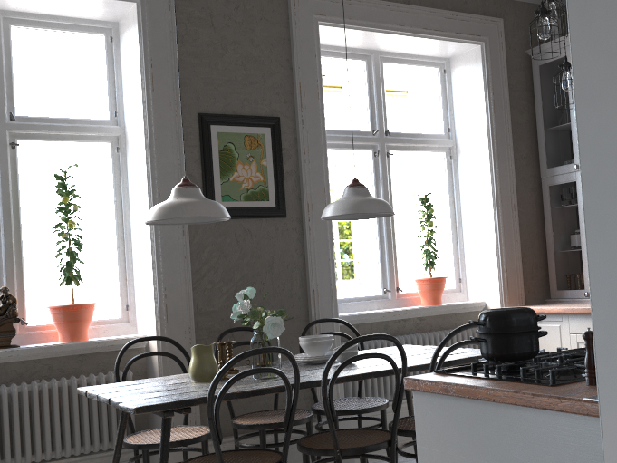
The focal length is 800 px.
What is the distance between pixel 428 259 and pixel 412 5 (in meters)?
1.77

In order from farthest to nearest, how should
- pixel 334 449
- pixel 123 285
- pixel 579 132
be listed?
pixel 123 285 → pixel 334 449 → pixel 579 132

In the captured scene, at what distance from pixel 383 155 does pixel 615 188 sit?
13.8 feet

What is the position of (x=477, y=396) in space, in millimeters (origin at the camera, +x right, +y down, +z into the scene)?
(436, 425, 2036)

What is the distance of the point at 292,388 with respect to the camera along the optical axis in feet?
11.0

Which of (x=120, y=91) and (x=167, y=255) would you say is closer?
(x=167, y=255)

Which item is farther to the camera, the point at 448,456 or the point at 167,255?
the point at 167,255

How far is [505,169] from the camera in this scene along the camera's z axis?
5.76 meters

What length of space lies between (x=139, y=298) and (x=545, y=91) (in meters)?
3.26

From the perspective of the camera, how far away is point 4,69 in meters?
4.60

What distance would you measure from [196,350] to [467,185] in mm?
2973

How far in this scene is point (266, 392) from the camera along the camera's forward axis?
331cm

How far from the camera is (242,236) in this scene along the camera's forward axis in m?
4.78

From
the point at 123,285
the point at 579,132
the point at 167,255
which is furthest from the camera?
the point at 123,285

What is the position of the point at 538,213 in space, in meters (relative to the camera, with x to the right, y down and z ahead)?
(1.73, -0.14, 5.92)

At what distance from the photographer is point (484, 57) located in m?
5.77

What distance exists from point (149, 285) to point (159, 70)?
3.97 feet

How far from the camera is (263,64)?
4.94 metres

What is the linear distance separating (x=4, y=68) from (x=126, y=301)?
57.7 inches

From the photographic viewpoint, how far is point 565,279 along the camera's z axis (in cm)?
570

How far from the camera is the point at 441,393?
217 centimetres

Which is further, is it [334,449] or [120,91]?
[120,91]

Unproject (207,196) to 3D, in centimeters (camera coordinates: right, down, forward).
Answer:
(-58, -20, 468)
